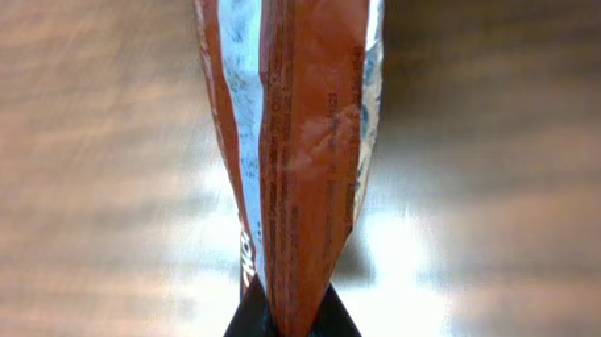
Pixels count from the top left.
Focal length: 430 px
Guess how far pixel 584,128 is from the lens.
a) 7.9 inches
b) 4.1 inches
b) 4.1 inches
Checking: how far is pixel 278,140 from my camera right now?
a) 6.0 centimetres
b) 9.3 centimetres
a) 6.0 centimetres
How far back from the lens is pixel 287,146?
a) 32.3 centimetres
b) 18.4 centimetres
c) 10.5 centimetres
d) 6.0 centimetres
d) 6.0 centimetres
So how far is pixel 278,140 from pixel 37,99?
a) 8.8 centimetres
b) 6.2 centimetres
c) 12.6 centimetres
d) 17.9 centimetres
a) 8.8 centimetres
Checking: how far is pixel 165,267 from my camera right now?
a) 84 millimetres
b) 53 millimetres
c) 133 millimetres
c) 133 millimetres
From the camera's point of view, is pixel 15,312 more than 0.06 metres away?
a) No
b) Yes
b) Yes
